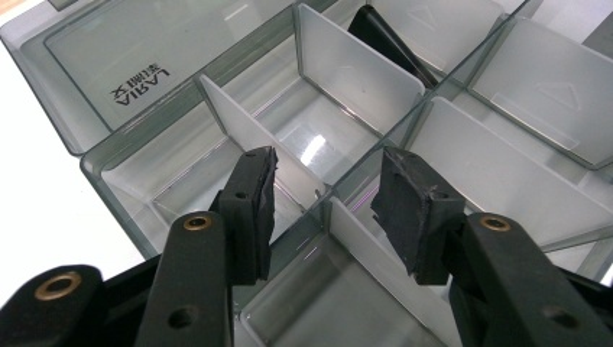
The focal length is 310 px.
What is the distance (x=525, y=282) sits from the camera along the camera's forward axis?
4.4cm

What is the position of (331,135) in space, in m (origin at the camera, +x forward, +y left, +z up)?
(0.145, -0.012, 0.018)

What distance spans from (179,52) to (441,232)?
0.17 m

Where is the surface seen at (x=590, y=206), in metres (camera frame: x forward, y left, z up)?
(0.085, -0.078, -0.009)

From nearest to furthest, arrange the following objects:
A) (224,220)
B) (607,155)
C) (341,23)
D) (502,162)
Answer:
(224,220)
(502,162)
(607,155)
(341,23)

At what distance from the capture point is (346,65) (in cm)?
12.5

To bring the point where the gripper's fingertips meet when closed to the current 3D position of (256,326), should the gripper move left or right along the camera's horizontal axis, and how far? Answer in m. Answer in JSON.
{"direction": "left", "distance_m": 0.028}

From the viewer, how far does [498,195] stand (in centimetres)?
11.1

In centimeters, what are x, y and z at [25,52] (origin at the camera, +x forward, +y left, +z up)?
(18.0, 16.2, 7.0)

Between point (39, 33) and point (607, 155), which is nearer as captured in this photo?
point (607, 155)

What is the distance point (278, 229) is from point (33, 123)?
0.458ft

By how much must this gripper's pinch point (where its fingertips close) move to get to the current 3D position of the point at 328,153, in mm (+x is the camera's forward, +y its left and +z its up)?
(30, 0, 11)

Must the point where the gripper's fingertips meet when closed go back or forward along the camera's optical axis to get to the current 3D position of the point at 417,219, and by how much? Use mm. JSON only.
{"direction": "back", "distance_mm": 45}

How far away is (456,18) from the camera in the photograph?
0.427 ft

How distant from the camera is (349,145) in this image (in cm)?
14.3

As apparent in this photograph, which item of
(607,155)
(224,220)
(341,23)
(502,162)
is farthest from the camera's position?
(341,23)

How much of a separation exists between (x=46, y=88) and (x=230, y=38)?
102 millimetres

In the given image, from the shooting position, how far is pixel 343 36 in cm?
11.4

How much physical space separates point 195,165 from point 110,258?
51 mm

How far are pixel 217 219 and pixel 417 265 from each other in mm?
44

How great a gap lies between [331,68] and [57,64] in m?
0.16

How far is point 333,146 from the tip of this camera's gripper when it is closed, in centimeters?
3.4

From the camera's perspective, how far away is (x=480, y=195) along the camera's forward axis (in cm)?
11.9

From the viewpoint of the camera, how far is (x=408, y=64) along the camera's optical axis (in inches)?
5.53

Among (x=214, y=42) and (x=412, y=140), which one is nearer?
(x=412, y=140)

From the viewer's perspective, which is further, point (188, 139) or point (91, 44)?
point (91, 44)

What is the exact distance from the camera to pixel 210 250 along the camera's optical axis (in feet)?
0.17
